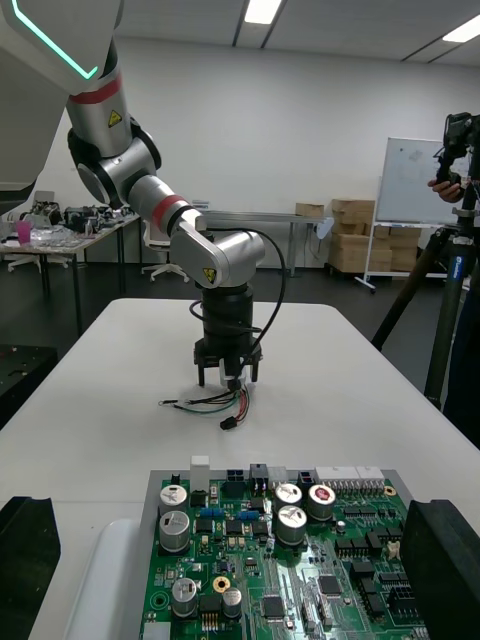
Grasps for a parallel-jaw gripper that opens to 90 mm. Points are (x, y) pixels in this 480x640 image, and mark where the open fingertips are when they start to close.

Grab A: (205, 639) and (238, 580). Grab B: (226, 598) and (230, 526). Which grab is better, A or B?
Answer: A

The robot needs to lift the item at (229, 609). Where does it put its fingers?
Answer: [[158, 620], [249, 589]]

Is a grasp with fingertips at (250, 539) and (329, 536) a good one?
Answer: Yes

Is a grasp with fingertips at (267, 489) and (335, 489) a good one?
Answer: No

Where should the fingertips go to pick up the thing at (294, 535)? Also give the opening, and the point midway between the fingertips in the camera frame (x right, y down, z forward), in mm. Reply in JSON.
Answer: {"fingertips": [[258, 524], [320, 539]], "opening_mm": 39, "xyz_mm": [34, 132, 244]}

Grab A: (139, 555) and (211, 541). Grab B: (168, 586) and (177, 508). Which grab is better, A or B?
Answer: A

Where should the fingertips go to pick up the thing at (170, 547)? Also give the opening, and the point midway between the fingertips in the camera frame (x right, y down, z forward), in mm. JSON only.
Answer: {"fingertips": [[140, 541], [207, 536]], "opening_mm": 40, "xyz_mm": [-36, 132, 236]}

